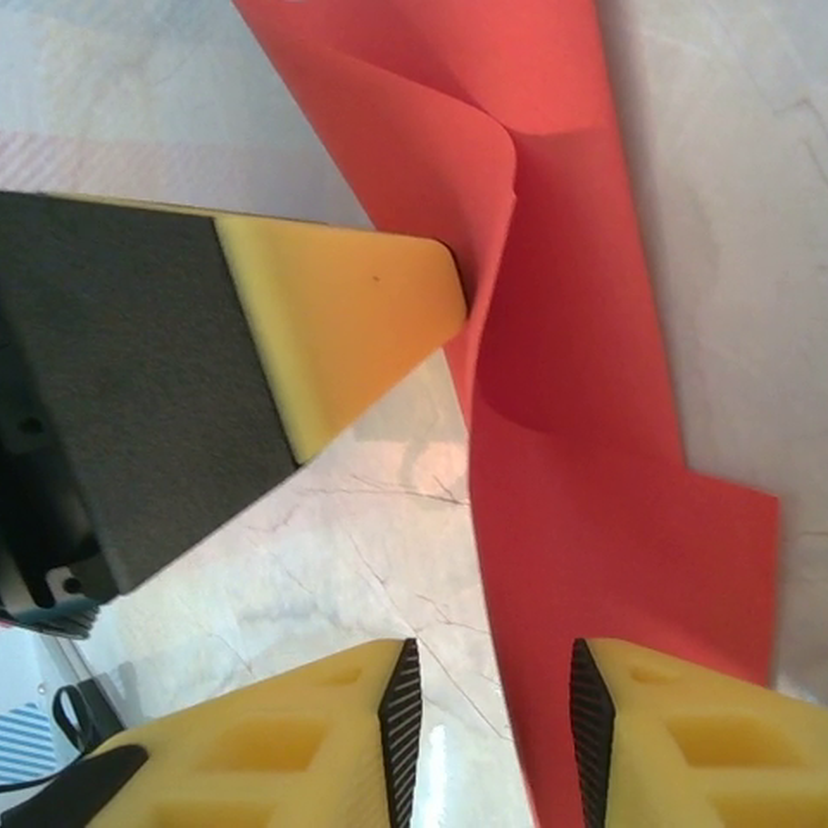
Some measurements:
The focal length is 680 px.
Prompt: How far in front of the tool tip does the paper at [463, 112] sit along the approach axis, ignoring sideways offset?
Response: 4.7 cm

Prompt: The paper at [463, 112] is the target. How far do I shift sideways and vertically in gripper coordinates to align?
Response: left by 0.5 cm; up by 6.8 cm

